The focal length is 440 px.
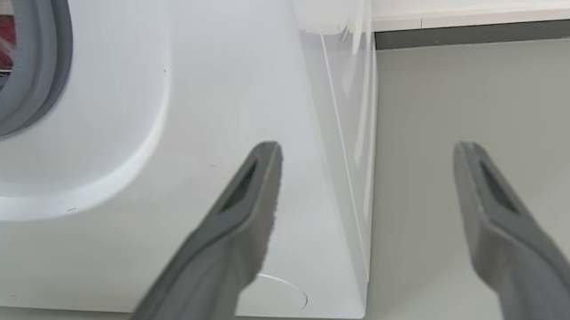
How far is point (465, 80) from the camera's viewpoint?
0.769 meters

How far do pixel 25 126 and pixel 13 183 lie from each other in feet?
0.286

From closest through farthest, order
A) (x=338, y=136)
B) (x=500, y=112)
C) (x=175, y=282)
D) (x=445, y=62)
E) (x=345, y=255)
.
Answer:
(x=175, y=282), (x=338, y=136), (x=345, y=255), (x=500, y=112), (x=445, y=62)

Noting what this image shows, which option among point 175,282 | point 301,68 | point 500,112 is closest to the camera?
point 175,282

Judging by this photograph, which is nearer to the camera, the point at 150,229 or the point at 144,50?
the point at 144,50

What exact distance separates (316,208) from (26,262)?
34.0 centimetres

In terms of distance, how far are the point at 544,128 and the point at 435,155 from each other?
0.184m

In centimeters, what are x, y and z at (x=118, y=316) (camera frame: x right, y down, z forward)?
(-20.5, 19.4, 59.5)

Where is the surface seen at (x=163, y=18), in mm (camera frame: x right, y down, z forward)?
(-65, -77, 245)

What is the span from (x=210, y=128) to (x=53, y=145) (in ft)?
0.516

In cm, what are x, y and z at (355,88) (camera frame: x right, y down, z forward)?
(7.6, -7.9, 46.7)

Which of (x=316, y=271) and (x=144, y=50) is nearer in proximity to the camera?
(x=144, y=50)

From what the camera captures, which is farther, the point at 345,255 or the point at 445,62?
the point at 445,62

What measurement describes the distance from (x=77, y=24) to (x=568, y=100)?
0.716 metres

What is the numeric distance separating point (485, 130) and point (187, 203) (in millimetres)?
510

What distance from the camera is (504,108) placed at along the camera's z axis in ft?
2.284

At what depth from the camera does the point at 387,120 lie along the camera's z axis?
2.448ft

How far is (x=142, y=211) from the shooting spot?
0.391 metres

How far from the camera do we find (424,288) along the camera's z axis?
1.738ft

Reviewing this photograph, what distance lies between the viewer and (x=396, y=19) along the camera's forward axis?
84.4cm

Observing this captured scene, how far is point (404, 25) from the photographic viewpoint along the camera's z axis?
33.34 inches

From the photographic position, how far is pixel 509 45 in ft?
2.649

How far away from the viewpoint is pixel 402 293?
53.5cm
